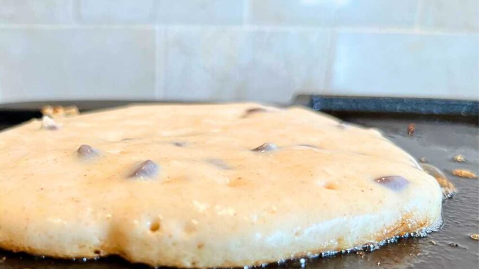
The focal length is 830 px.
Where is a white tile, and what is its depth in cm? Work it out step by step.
Position in the image: (241, 64)
Edges: (163, 65), (326, 63)
Size in the image = sqrt((326 - 163)^2 + (65 - 63)^2) = 163 px
Actual size ≈ 14.8 cm
Depth = focal length * actual size / size in the image = 830 * 14.8 / 163 = 75.4 cm
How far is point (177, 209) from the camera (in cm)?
42.9
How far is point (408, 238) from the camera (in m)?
0.46
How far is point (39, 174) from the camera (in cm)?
45.7
